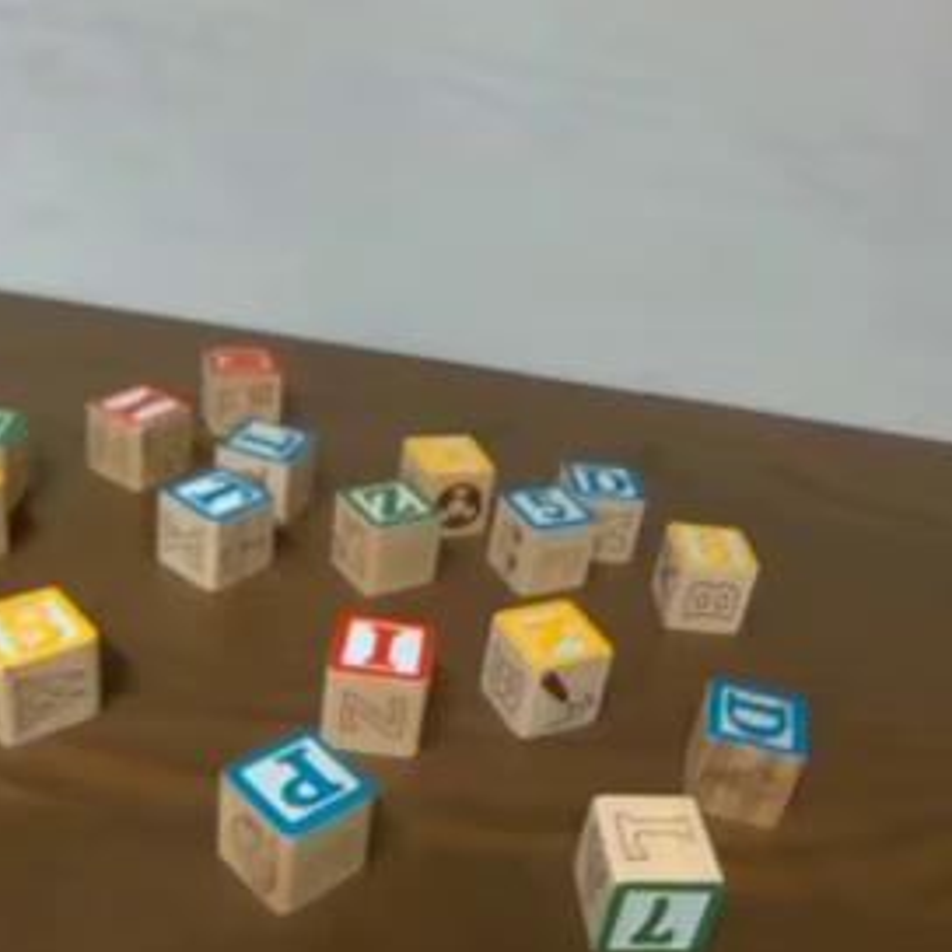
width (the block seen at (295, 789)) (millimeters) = 41
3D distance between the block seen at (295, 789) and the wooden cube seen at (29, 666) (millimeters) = 88
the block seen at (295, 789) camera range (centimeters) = 29.2
